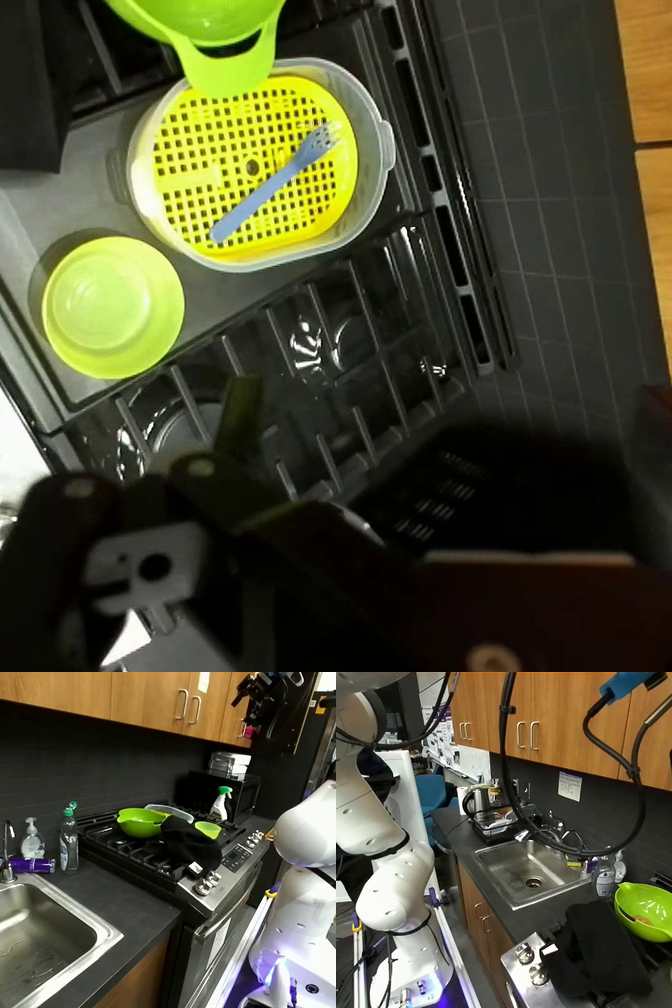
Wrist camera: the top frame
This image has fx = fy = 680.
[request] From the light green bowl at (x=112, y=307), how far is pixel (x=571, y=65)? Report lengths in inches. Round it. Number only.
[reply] 19
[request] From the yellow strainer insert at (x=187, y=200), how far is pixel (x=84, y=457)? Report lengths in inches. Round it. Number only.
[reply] 10
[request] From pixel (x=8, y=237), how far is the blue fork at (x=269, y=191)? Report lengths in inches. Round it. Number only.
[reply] 9
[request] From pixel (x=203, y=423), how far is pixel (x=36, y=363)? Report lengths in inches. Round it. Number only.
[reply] 7
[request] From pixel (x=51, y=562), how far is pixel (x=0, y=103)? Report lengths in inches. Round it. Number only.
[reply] 18
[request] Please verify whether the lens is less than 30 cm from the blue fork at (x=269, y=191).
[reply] No
